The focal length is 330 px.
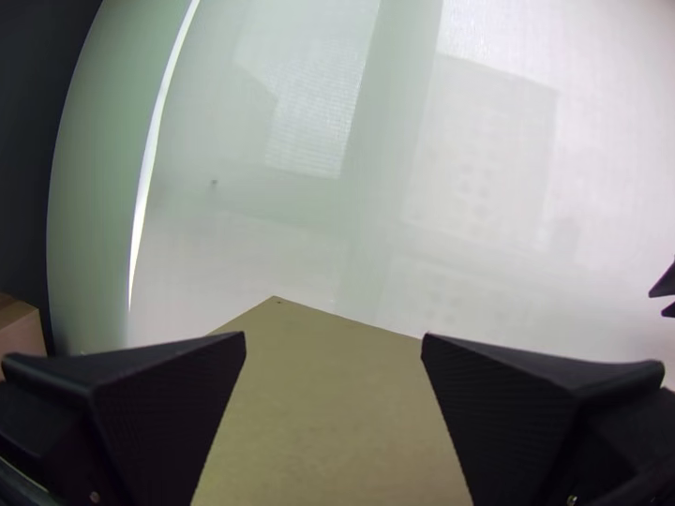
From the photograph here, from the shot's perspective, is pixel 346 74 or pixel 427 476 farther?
pixel 346 74

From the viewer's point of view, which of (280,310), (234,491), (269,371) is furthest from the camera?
(280,310)

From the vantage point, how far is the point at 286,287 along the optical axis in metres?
0.617

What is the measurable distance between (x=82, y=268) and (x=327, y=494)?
979 mm

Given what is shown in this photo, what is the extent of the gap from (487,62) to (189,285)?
30.58 inches

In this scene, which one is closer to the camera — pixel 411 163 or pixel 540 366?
pixel 540 366

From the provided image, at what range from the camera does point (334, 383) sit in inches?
14.16

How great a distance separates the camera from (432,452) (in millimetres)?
261

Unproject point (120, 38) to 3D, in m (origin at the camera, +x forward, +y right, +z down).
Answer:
(0.689, -0.694, -0.694)

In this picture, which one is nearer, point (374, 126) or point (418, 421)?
point (418, 421)

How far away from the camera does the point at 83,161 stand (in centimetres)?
74.2

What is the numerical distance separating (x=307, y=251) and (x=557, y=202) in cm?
48.3

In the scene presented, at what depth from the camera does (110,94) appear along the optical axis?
0.703 meters

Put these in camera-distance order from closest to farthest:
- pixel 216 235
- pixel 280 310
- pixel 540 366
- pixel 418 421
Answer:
1. pixel 540 366
2. pixel 418 421
3. pixel 280 310
4. pixel 216 235

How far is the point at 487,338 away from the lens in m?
0.542

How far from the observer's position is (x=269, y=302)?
0.571 meters

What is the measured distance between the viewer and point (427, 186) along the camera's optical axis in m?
0.547

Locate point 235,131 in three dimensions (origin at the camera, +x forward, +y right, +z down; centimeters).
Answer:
(61.5, -20.9, -25.2)

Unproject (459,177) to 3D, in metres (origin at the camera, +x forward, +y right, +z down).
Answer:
(0.533, 0.215, -0.134)

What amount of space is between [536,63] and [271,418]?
2.394ft

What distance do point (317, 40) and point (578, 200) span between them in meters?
0.604

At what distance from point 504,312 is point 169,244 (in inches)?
28.28

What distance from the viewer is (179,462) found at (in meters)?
0.059
